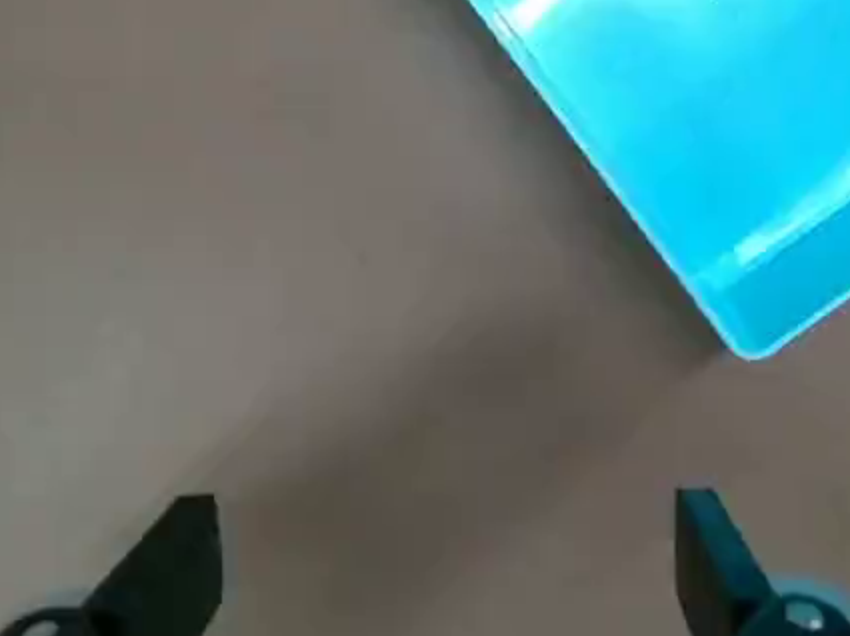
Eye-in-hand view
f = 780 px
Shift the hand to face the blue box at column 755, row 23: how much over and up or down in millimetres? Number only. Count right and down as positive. (168, -141)
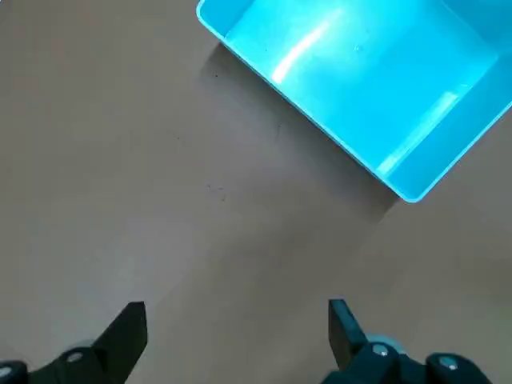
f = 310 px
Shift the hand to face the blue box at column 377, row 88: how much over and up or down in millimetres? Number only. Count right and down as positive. (172, -166)
